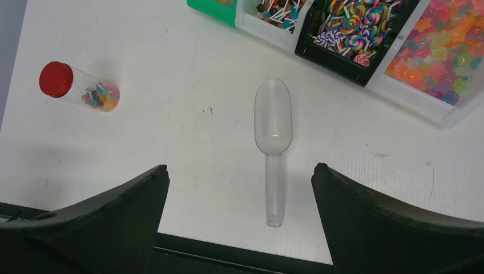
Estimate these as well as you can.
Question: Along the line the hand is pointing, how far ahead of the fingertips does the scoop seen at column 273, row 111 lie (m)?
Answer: 0.218 meters

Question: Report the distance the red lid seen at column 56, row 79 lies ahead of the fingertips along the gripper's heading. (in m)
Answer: 0.272 meters

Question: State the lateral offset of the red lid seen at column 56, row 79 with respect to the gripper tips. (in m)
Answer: Left by 0.326 meters

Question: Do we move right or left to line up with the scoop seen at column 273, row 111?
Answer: Right

